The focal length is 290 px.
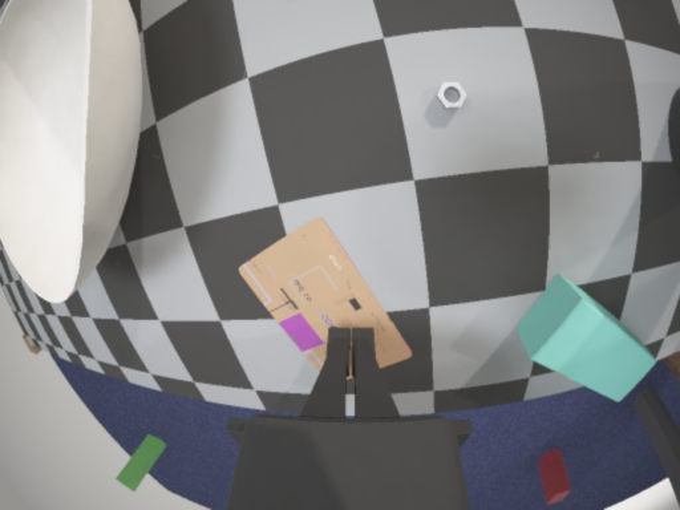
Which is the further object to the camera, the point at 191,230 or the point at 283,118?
the point at 191,230

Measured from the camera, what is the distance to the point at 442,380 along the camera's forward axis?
0.147 meters

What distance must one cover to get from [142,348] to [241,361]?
0.347 feet

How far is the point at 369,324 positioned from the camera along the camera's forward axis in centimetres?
14.0

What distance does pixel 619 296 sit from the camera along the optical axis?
107 millimetres

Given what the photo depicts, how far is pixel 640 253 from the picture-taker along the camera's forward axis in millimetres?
95

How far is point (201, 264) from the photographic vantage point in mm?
149

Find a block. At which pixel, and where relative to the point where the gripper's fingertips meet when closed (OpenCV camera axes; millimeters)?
(583,340), offset (102, 0, -43)

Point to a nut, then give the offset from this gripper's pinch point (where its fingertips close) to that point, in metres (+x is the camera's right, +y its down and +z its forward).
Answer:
(457, 89), offset (0.038, -0.098, -0.046)

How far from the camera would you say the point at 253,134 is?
116mm

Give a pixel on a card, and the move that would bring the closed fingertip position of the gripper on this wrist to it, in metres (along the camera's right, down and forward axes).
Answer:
[319,294], offset (-0.015, -0.018, 0.003)

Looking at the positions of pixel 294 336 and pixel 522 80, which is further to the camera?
pixel 294 336

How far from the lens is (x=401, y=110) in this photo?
10.2cm

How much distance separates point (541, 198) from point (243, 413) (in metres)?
1.810

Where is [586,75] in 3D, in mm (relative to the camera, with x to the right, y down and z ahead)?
(104, -76, 76)

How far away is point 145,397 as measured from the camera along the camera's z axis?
179.5 cm

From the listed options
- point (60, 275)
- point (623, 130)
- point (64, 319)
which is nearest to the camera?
point (623, 130)

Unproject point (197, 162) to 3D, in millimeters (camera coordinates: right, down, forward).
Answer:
(-69, -45, 126)

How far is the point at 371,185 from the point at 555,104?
0.286 feet

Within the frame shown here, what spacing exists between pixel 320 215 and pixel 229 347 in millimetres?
107

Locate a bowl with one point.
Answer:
(60, 134)
